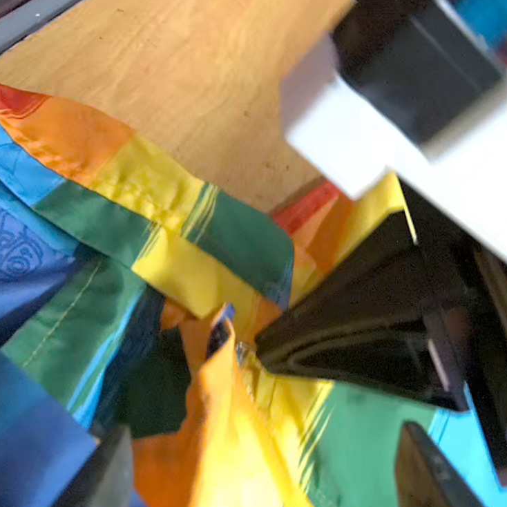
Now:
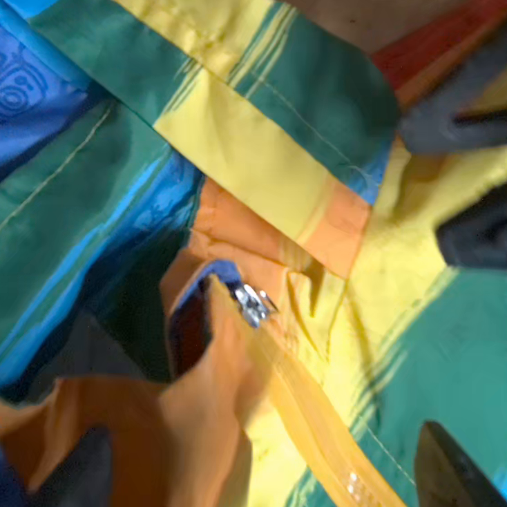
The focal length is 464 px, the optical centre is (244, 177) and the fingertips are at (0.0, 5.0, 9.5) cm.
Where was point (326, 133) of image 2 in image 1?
[249, 264]
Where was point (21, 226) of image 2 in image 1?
[56, 341]
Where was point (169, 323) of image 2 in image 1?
[192, 371]
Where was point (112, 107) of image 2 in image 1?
[102, 260]
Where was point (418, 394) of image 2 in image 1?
[343, 448]
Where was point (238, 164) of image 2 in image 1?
[193, 289]
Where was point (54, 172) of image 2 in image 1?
[71, 305]
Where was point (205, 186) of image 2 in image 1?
[171, 307]
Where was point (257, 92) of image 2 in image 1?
[201, 240]
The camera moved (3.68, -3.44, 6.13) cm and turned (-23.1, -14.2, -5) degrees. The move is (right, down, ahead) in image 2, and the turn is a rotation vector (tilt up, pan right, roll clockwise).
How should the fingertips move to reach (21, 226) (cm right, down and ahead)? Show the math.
Match in image 1: (56, 341)
Lens distortion: small
Without the rotation = (56, 341) rotated by (23.1, 14.2, 5) degrees = (183, 133)
Parallax in x = 183 - 21 = 162 px
Pixels from centre = 183 - 244 = -61 px
Depth = (focal length * move right - pixels from centre * move ahead) / parallax = (464 * 3.68 - (-61) * 6.13) / 162 = (1707.52 - (-373.93)) / 162 = 2081.45 / 162 = 12.8 cm
Right of the camera = (x - centre x) * depth / focal length = (21 - 244) * 12.8 / 464 = -6.2 cm
Down from the camera = (y - centre y) * depth / focal length = (226 - 177) * 12.8 / 464 = 1.4 cm
Offset = (right, down, depth) - fingertips = (-6.2, 1.4, 12.8) - (0.0, 5.0, 9.5) = (-6.2, -3.6, 3.3) cm
If I closed now, would that point be between the fingertips? no
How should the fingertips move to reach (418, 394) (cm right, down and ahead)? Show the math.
Match in image 1: (343, 448)
Lens distortion: small
Without the rotation = (343, 448) rotated by (23.1, 14.2, 5) degrees = (434, 257)
Parallax in y = 257 - 394 = -137 px
Pixels from centre = 257 - 177 = 80 px
Depth = (focal length * move down - pixels from centre * move ahead) / parallax = (464 * (-3.44) - 80 * 6.13) / (-137) = (-1596.16 - 490.4) / (-137) = -2086.56 / (-137) = 15.2 cm
Right of the camera ≈ 5.7 cm
Down from the camera ≈ 6.7 cm
Offset = (right, down, depth) - fingertips = (5.7, 6.7, 15.2) - (0.0, 5.0, 9.5) = (5.7, 1.7, 5.7) cm
If I closed now, would that point be between the fingertips? no
